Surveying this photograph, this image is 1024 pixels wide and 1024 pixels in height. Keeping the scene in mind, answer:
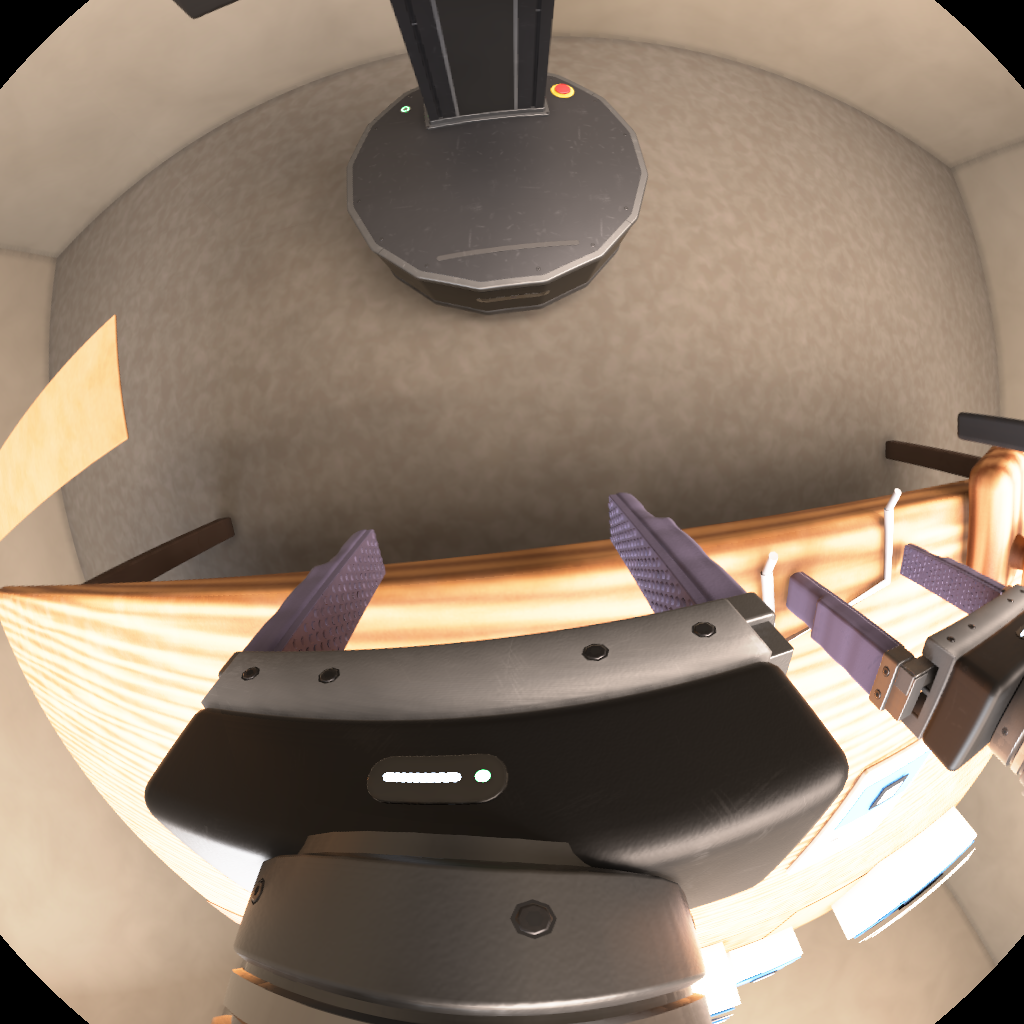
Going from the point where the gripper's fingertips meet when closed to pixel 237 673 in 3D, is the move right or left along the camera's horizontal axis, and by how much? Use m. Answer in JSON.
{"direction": "left", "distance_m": 0.051}

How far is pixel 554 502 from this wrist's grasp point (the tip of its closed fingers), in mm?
780

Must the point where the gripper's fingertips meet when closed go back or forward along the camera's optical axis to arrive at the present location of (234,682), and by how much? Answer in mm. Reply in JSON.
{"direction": "back", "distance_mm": 120}

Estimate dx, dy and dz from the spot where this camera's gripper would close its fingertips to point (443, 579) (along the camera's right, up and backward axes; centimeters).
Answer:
(-2.9, -2.6, -3.3)

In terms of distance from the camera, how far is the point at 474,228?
58.1cm

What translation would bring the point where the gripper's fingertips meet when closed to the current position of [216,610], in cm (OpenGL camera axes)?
(-19.7, -5.8, -3.5)

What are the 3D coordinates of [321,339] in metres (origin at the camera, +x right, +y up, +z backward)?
(-0.476, 0.431, -0.860)

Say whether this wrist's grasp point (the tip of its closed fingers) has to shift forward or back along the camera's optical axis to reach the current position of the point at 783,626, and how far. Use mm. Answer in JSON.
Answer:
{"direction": "forward", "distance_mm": 33}

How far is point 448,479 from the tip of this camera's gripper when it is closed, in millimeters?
779

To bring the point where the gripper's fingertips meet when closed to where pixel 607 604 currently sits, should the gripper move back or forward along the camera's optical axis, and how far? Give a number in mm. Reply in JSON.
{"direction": "forward", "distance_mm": 28}

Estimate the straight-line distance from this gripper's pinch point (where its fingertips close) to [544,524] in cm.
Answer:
79.0

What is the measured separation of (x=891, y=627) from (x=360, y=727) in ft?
1.287

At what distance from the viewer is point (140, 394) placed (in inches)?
34.55

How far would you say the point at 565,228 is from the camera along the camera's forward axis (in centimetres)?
57.9

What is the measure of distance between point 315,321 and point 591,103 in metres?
0.822

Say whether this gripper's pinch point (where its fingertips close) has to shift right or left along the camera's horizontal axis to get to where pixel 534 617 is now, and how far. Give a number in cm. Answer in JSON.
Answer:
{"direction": "right", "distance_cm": 2.2}

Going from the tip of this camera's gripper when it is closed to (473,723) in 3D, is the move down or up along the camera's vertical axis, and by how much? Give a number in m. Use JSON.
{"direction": "down", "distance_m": 0.020}

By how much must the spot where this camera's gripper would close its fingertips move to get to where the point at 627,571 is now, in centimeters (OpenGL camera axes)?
(7.2, -2.1, -2.4)

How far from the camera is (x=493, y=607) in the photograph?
0.214 metres

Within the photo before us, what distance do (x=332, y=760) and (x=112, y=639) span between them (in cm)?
41.8
